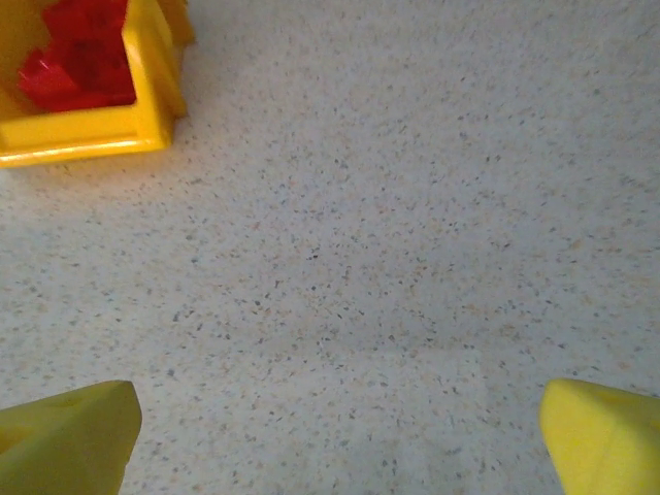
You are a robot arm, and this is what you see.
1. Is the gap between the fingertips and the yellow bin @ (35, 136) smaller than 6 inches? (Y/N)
N.
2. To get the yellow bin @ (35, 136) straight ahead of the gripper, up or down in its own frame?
Up.
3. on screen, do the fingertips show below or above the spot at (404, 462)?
Above.
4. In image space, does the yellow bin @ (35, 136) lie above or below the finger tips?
Above.
